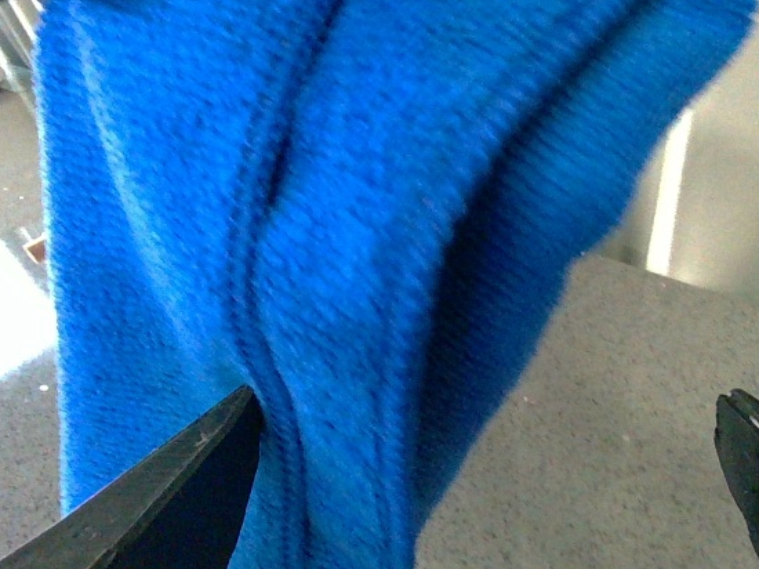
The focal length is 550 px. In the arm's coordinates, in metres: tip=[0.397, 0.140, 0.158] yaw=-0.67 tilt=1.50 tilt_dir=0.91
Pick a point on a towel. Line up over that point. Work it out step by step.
Towel: pixel (338, 218)
Going straight down, the gripper lands at: (476, 403)
Offset right in the picture ≈ -0.015 m
Offset up in the picture ≈ -0.005 m, after correcting for the viewing angle (in raw pixels, the point is above the landing spot)
Picture right, in the arm's axes = (cos(yaw), sin(yaw)) = (cos(-0.67), sin(-0.67)) = (0.784, -0.621)
Picture up, in the arm's axes = (-sin(yaw), cos(yaw)) = (0.621, 0.784)
Move = offset right × picture right + offset up × picture up = -0.015 × (0.784, -0.621) + (-0.005) × (0.621, 0.784) = (-0.015, 0.005) m
Goal = tip + move = (0.397, 0.140) + (-0.015, 0.005) = (0.382, 0.145) m
Distance to move = √((-0.015)² + 0.005²) = 0.016 m
Already lined up (within 0.02 m)? 0.016 < 0.02, so yes
